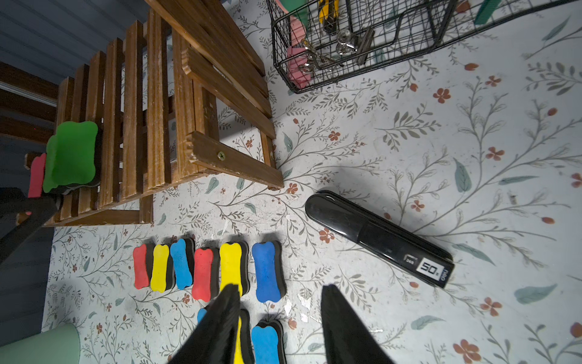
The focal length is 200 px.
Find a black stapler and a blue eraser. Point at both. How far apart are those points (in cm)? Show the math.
Black stapler: pixel (377, 240), depth ≈ 20.0 cm
Blue eraser: pixel (266, 271), depth ≈ 27.1 cm
Gap in the image plane ≈ 12.9 cm
Depth gap = 27.1 − 20.0 = 7.1 cm
Distance = √(gap in the image plane² + depth gap²) = √(12.9² + 7.1²) = 14.7 cm
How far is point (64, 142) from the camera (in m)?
0.230
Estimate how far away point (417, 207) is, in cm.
23.3
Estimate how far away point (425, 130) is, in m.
0.242
